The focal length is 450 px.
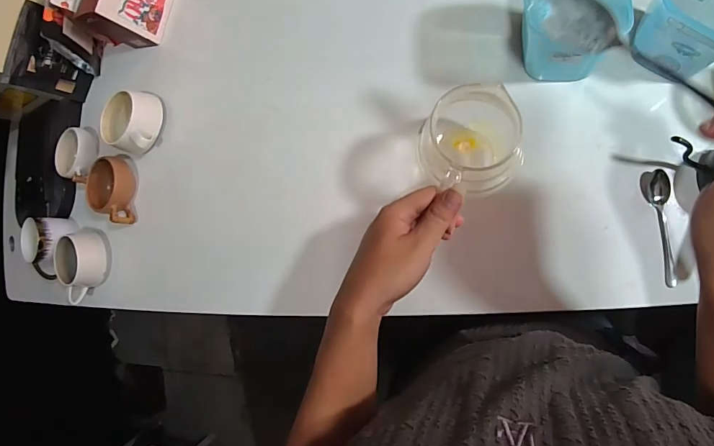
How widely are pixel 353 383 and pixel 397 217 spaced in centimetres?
14.5

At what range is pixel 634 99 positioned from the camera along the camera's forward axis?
0.428 meters

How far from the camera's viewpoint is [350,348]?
350mm

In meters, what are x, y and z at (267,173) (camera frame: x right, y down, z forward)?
(-0.119, -0.064, 0.573)

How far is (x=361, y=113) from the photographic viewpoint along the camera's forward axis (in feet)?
1.747

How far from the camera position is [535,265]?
45.7 centimetres

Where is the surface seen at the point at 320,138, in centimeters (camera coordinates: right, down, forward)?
(-4.8, -10.5, 54.9)

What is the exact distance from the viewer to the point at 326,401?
35.8 centimetres

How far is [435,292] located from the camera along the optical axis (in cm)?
48.6

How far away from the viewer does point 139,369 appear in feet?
6.070

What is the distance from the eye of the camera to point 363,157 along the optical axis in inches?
20.86

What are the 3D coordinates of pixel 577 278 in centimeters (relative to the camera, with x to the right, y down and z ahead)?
(24.3, 6.1, 44.7)

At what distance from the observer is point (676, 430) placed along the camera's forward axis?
0.186 m
